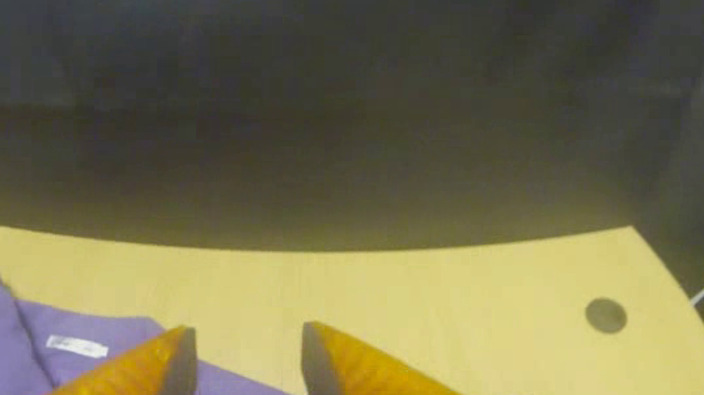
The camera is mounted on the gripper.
range to the spot at column 359, row 160 ... 35.0 cm
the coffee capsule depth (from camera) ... Not visible
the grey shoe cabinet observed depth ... No grey shoe cabinet visible
small white label in frame ... 1
